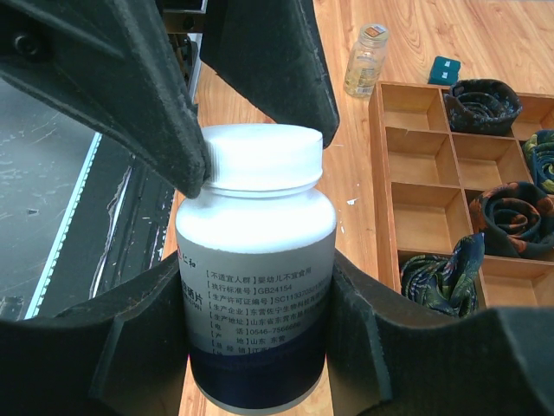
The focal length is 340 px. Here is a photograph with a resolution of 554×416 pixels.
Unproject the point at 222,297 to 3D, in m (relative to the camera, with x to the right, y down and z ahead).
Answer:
(-0.014, 0.025, 0.091)

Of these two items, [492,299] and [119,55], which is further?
[492,299]

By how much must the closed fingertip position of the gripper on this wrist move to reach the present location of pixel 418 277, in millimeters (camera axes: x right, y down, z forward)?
(144, 49, 171)

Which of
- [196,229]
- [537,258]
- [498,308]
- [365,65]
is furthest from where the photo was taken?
[365,65]

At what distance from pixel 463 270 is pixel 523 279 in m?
0.12

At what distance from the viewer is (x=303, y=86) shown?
0.12 metres

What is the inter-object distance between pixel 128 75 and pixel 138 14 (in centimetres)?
1.4

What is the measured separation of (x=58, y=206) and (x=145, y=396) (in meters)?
0.41

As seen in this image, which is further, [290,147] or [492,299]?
[492,299]

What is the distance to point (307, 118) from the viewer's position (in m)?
0.12

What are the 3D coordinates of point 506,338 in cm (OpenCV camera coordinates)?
(2.3, 1.3, 3.3)

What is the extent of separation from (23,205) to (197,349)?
1.388 feet

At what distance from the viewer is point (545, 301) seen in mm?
351

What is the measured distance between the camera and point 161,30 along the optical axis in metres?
0.07

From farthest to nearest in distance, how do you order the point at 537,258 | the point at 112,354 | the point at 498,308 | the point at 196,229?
the point at 537,258 → the point at 196,229 → the point at 112,354 → the point at 498,308

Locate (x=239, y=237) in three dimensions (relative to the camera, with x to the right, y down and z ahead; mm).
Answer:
(-9, 8, 85)

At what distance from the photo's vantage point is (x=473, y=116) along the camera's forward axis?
0.40m

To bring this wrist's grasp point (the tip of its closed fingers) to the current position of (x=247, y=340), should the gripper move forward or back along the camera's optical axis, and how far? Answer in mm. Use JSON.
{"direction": "back", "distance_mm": 55}

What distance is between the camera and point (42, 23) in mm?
87

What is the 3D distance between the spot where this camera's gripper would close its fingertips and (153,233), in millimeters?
287

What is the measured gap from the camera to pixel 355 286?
0.309 feet

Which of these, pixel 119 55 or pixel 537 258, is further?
pixel 537 258

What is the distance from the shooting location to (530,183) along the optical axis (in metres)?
0.36

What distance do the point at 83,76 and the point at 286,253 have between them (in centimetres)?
7.3

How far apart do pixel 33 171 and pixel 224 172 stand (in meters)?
0.47

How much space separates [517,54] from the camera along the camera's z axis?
582 millimetres

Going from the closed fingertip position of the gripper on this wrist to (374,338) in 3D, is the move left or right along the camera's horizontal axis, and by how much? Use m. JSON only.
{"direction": "right", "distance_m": 0.026}
